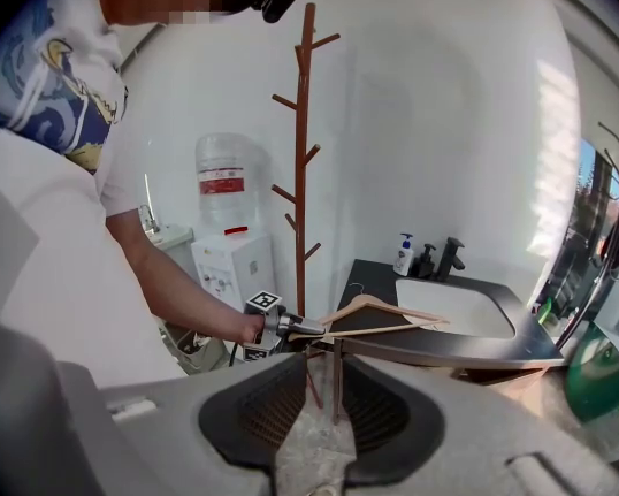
From where the picture was taken, pixel column 367, row 267 is about 72.4 cm away.
From where the picture was taken, the rack at pixel column 302, row 144 is about 48.2 cm away.
From where the picture was taken, pixel column 242, row 113 is about 75.4 cm away.
From where the picture was taken, pixel column 374, row 314 is about 45.4 cm away.
From where the picture was taken, pixel column 348, row 149 is about 66.4 cm away.
From where the picture was taken, pixel column 352, row 321 is about 43.2 cm away.
Seen from the camera, pixel column 391, row 229 lies further off than pixel column 176, row 312 by about 43.6 cm.
The straight-line distance between pixel column 391, row 229 and the rack at pixel column 302, row 144 is 49.6 cm.
